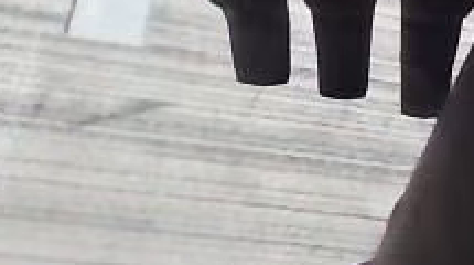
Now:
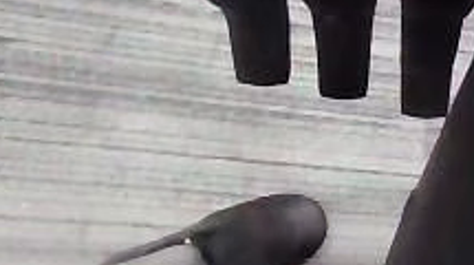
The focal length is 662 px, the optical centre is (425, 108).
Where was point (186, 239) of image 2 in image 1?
on the gripper
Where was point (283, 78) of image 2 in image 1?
on the gripper
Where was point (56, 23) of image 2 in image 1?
moved
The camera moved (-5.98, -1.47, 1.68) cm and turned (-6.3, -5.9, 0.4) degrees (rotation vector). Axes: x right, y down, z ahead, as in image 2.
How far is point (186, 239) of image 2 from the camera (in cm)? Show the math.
Same point in image 1: it moves with the camera, so can't triangulate
Depth by eye ≈ 5.6 cm
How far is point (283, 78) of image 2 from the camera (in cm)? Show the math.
Same point in image 1: it moves with the camera, so can't triangulate
Depth by eye ≈ 5.6 cm
